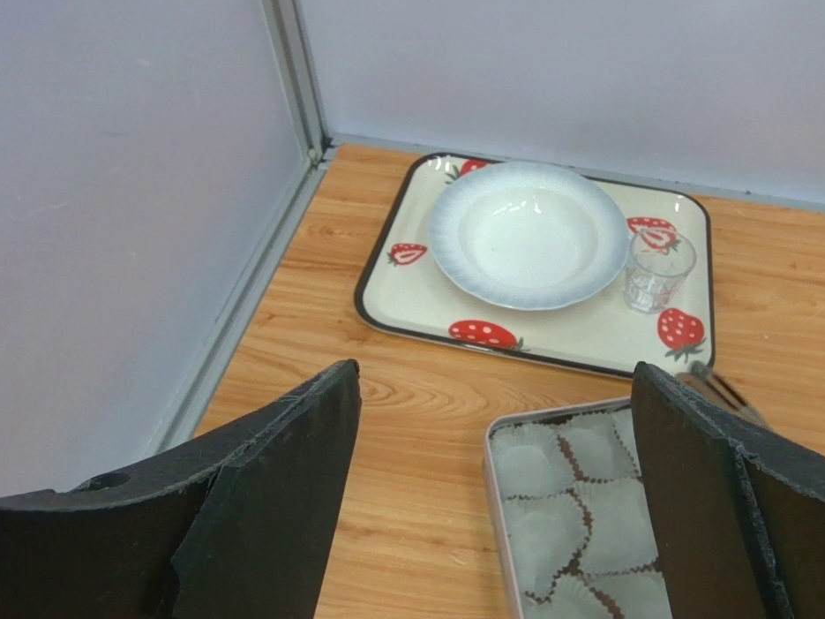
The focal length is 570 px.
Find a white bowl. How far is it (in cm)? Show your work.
Position in the image: (528, 229)
Edge pixels: (429, 235), (626, 235)
Size in the image = 626 − 429 = 197 px
Physical size ≈ 20.6 cm
Distance from the camera = focal length × physical size / size in the image = 570 × 20.6 / 197 = 59.6 cm
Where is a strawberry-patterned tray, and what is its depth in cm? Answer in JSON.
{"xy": [594, 337], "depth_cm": 56.7}
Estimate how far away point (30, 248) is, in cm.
37.3
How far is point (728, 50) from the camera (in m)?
0.59
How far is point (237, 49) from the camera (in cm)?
57.1
